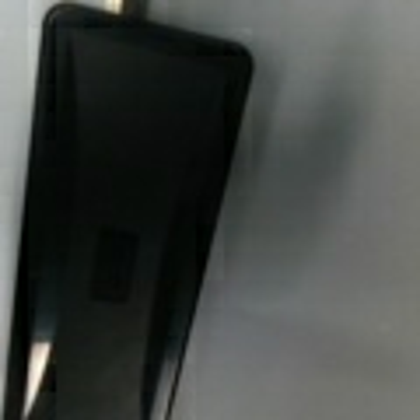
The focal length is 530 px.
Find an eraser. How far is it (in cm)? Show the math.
Location: (124, 229)
Opposite edges: (27, 210), (212, 229)
Apparent size = √((212 - 27)² + (229 - 210)²) = 186 px
Actual size ≈ 4.7 cm
Distance = focal length × actual size / apparent size = 530 × 4.7 / 186 = 13.4 cm
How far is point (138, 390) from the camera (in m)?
0.157
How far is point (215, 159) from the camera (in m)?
0.135
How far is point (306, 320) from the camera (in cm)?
20.5
